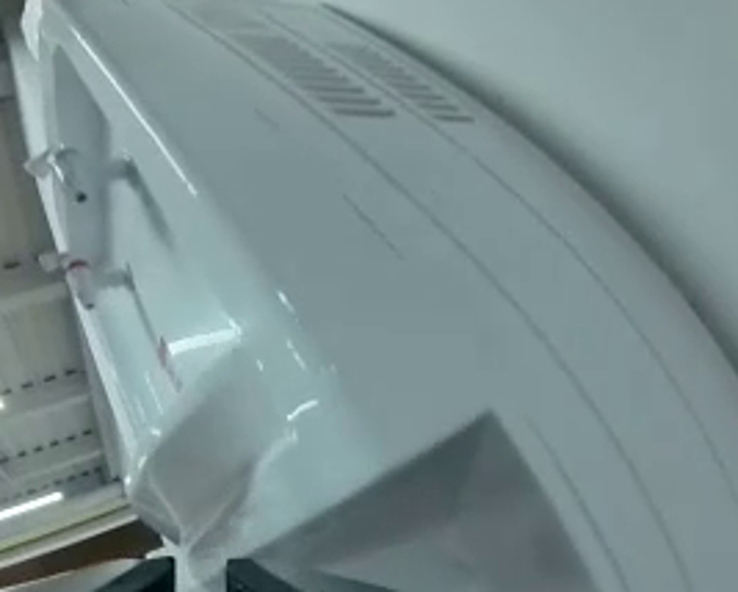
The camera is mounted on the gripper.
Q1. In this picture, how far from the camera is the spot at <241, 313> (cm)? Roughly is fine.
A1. approx. 12 cm

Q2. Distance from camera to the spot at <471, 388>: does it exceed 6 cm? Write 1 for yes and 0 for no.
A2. 1

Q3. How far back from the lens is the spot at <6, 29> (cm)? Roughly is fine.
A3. approx. 127 cm

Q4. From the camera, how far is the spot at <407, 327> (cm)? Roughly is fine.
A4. approx. 12 cm

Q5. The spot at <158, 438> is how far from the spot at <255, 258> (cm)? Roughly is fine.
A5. approx. 8 cm

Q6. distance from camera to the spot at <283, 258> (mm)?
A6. approx. 122 mm

